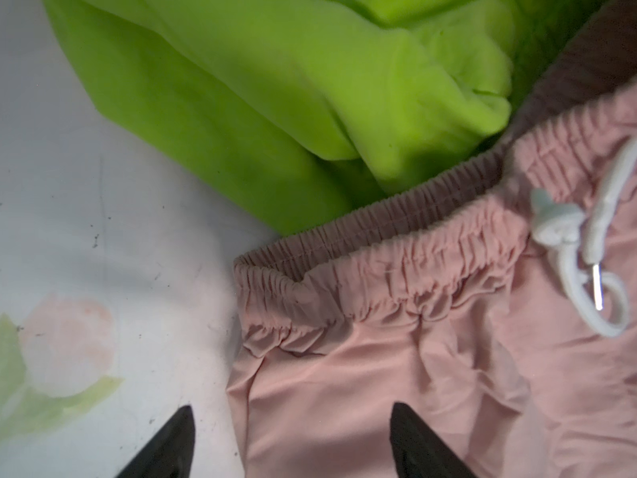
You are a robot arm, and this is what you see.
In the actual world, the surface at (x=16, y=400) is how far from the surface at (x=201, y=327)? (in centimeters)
roughly 8.6 cm
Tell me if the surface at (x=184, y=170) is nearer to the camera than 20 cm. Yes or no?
yes
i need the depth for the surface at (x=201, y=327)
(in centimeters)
roughly 13.0 cm
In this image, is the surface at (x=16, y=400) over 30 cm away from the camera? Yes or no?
no
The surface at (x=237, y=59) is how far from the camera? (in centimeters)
roughly 8.5 cm
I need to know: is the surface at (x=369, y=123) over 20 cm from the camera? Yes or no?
no
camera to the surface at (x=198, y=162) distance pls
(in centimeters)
roughly 11.5 cm
